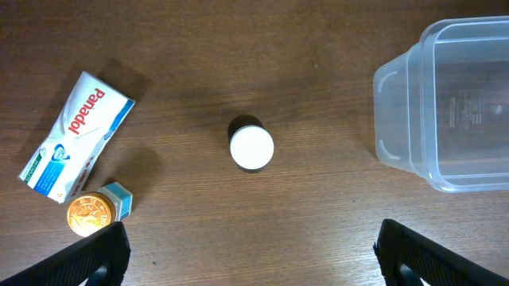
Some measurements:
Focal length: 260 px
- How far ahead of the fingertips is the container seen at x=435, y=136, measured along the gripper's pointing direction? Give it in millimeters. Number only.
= 108
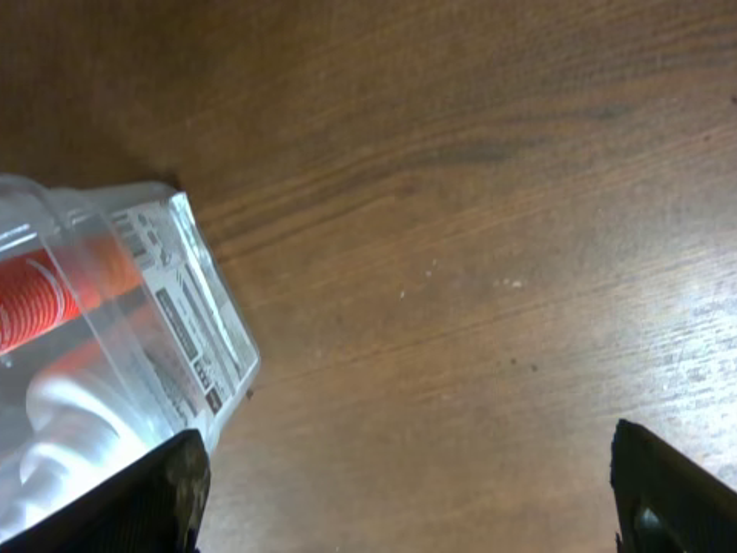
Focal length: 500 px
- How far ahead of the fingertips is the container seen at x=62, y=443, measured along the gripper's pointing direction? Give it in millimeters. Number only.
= 48
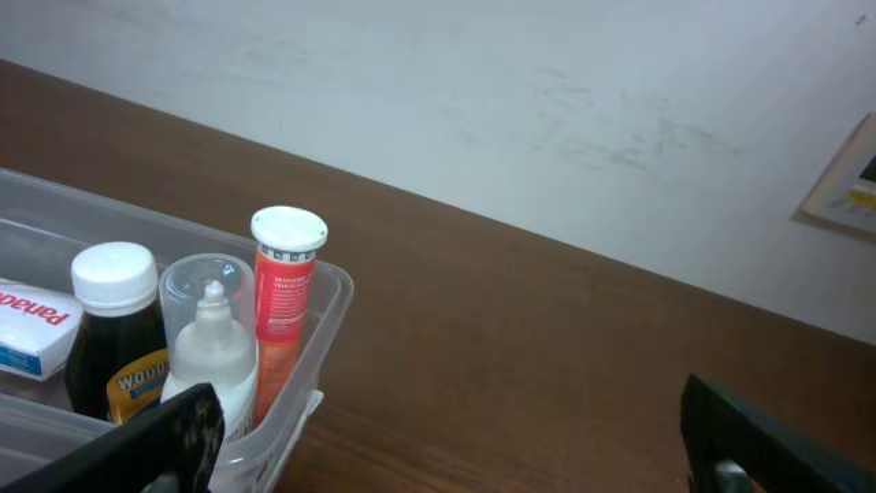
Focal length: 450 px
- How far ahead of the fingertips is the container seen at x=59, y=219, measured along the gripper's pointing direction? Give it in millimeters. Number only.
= 173
